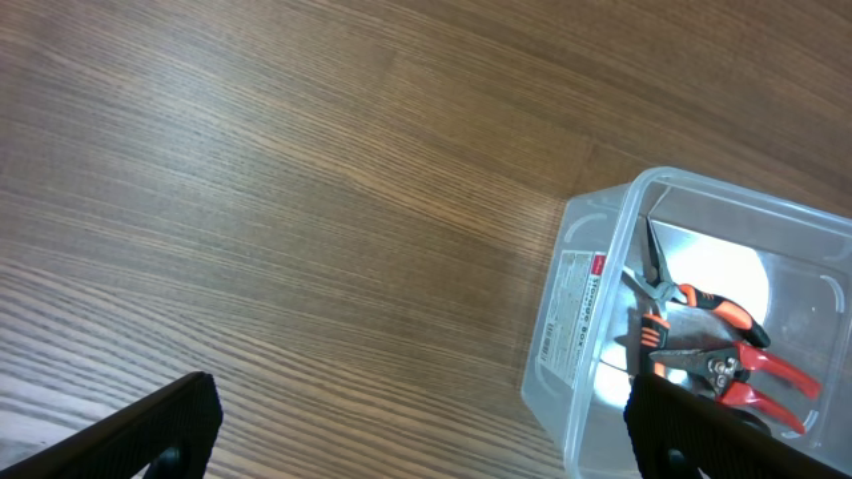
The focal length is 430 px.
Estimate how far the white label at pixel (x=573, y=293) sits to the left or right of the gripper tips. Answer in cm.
9.3 cm right

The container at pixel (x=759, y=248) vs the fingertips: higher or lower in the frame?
Higher

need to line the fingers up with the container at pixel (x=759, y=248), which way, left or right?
Right

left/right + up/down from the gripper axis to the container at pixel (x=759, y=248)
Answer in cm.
27.9 cm right and 9.1 cm down

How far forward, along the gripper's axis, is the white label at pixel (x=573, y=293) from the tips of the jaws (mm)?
161 mm

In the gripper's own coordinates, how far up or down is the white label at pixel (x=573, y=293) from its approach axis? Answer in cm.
7.8 cm down

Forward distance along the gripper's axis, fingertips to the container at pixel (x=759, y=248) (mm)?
250 mm

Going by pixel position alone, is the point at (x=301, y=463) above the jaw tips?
No

